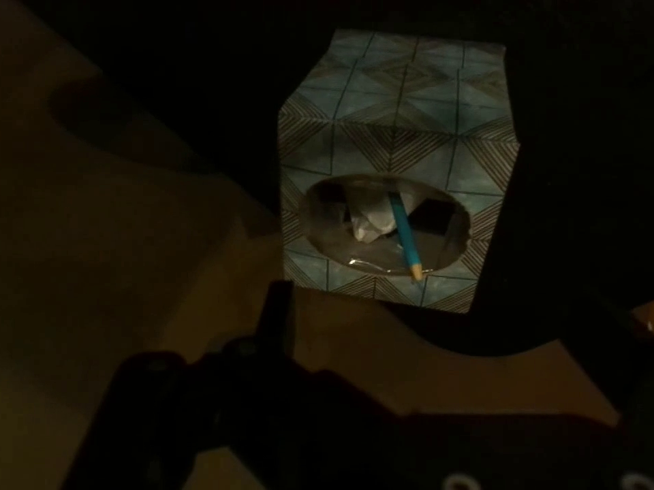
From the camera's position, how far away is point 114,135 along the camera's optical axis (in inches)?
14.57

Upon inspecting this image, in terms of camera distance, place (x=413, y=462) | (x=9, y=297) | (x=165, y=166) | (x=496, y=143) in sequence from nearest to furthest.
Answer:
(x=413, y=462) < (x=496, y=143) < (x=9, y=297) < (x=165, y=166)

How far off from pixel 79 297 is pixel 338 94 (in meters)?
0.189

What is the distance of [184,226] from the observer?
37.4 cm

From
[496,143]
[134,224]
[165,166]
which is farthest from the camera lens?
[165,166]

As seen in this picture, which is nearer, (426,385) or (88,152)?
(88,152)

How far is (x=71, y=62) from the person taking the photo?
1.235ft

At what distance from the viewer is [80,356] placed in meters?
0.278

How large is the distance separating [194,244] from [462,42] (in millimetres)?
229

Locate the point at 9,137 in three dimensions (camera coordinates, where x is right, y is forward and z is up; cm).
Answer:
(-19.8, 31.4, 6.7)

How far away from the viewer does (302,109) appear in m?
0.228

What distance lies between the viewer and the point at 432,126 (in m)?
0.223

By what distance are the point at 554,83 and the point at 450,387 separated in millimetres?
307

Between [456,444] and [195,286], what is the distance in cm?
29.8

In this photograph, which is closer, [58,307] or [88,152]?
[58,307]

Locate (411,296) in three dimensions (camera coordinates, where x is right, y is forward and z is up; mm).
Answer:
(49, 291, -30)

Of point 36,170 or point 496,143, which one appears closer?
point 496,143

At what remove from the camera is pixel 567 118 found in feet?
1.094

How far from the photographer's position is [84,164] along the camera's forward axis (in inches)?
13.42

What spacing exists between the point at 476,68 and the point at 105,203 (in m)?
0.249

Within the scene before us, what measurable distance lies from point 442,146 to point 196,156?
25.6 cm

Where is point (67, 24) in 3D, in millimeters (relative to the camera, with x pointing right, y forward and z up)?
(-193, 374, 164)

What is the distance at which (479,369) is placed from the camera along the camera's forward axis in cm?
53.7
